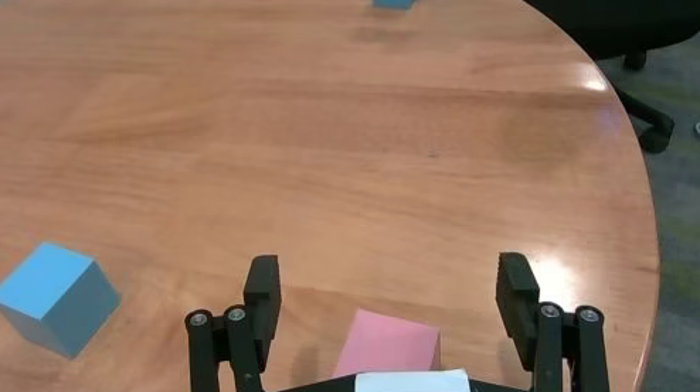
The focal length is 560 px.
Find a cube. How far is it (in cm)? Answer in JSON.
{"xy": [55, 297], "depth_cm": 21.5}
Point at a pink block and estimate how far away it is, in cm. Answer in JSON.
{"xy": [383, 343], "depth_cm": 18.8}
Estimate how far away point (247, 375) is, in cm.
12.9
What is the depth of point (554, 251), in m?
0.24
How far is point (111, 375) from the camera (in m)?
0.22
